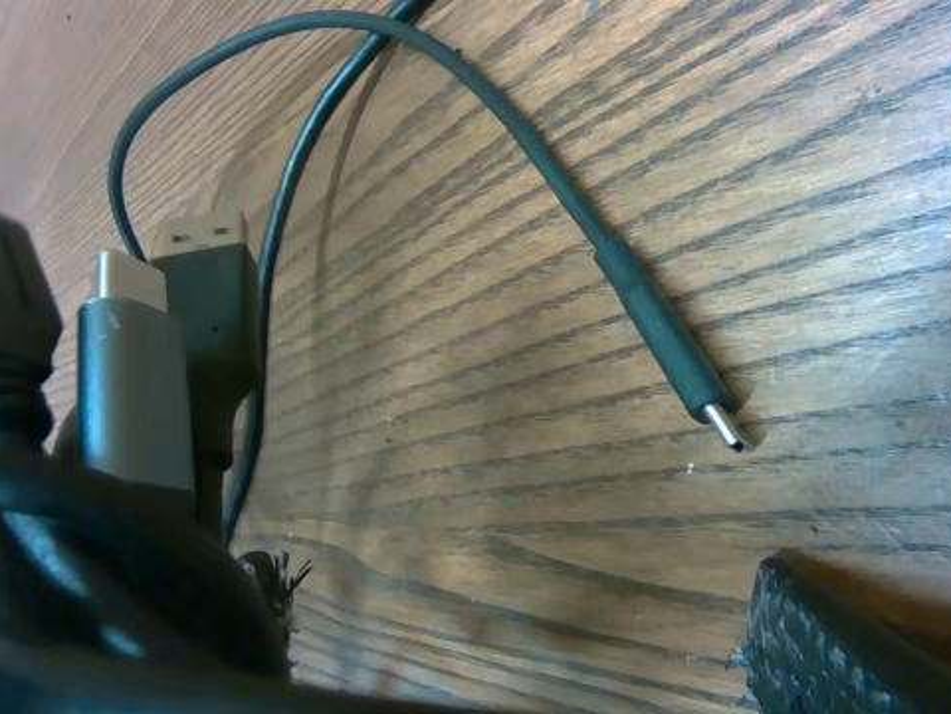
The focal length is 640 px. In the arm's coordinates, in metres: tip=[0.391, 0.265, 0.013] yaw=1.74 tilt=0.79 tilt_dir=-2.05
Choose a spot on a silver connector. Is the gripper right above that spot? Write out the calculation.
Silver connector: pixel (722, 419)
Going straight down, the gripper lands at: (624, 549)
Gap right in the picture ~ 0.020 m
Gap up in the picture ~ 0.025 m
Picture right, in the arm's axes = (cos(yaw), sin(yaw)) = (cos(1.74), sin(1.74)) = (-0.168, 0.986)
Picture up, in the arm's axes = (-sin(yaw), cos(yaw)) = (-0.986, -0.168)
Move = gap right * picture right + gap up * picture up = 0.020 * (-0.168, 0.986) + 0.025 * (-0.986, -0.168) = (-0.028, 0.016) m
Goal = tip + move = (0.391, 0.265) + (-0.028, 0.016) = (0.363, 0.281) m
Length of the move = sqrt((-0.028)**2 + 0.016**2) = 0.032 m
Lined up (within 0.02 m)? 0.032 >= 0.02, so no
